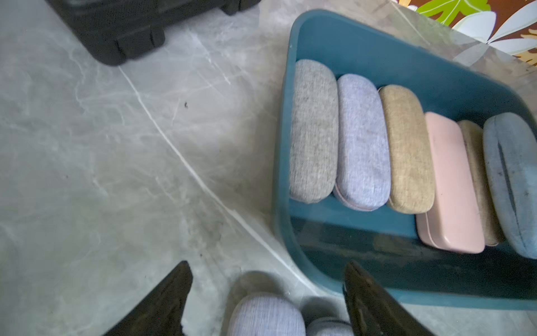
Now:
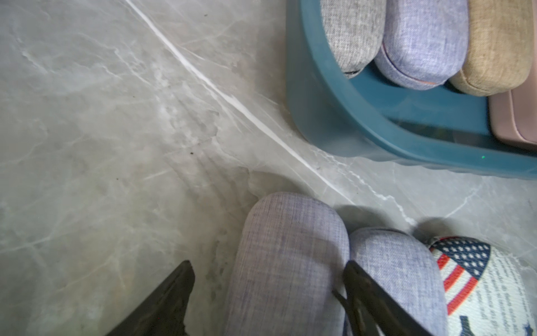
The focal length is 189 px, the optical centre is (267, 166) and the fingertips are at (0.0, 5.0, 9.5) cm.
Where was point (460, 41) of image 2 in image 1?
[384, 185]
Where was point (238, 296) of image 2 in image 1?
out of view
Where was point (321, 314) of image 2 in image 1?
out of view
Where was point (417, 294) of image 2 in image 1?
out of view
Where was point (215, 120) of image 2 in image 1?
[219, 228]
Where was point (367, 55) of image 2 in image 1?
[324, 194]
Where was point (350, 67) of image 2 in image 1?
[313, 201]
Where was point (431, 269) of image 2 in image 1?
out of view
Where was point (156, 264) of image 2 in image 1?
out of view
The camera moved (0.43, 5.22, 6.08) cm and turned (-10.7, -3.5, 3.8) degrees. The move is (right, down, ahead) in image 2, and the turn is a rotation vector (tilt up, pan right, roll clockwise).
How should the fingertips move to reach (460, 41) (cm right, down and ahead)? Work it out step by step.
Match in image 1: (384, 185)
Lens distortion: small, but non-square pixels can throw off triangulation
Depth ~ 12.5 cm
Right of the camera ~ 12.8 cm
Down from the camera ~ -7.8 cm
From the fingertips = (right, down, depth) - fingertips = (12.8, -7.8, 12.5) - (0.0, 5.0, 9.5) = (12.8, -12.8, 3.0) cm
Between the fingers? no
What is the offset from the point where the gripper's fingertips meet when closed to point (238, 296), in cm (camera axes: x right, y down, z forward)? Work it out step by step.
Match in image 1: out of view, so can't triangulate
Depth ~ 8.7 cm
Right of the camera ~ -1.3 cm
Down from the camera ~ 5.7 cm
From the fingertips = (right, down, depth) - fingertips = (-1.3, 5.7, 8.7) - (0.0, 5.0, 9.5) = (-1.3, 0.7, -0.8) cm
Between the fingers? yes
